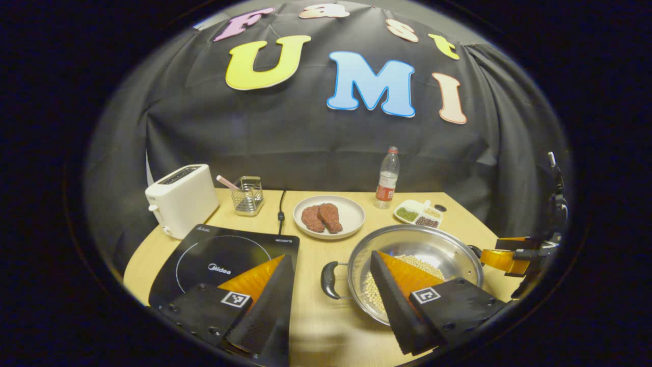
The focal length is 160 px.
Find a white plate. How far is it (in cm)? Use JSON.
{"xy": [349, 209], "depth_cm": 54.7}
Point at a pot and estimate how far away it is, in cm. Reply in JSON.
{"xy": [419, 241], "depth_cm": 33.4}
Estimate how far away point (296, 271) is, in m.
0.309
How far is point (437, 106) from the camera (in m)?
0.542
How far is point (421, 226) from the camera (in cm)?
34.4
